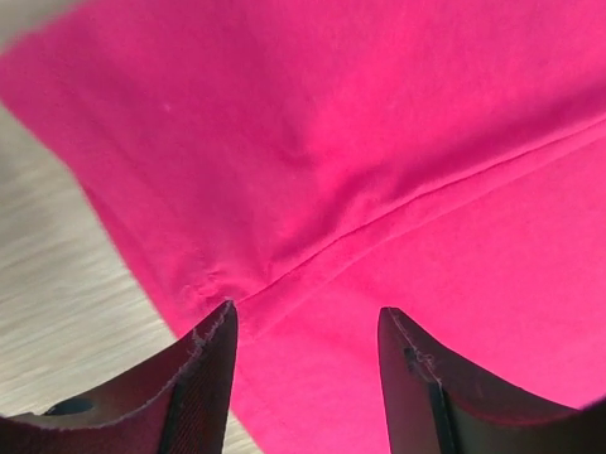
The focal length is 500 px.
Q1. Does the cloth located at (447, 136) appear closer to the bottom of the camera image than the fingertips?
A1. No.

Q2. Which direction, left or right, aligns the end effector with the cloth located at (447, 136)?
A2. The cloth located at (447, 136)? right.

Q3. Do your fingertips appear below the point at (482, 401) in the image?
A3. No.

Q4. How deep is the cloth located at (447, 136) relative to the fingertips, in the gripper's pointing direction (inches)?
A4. The cloth located at (447, 136): 2.9 in.

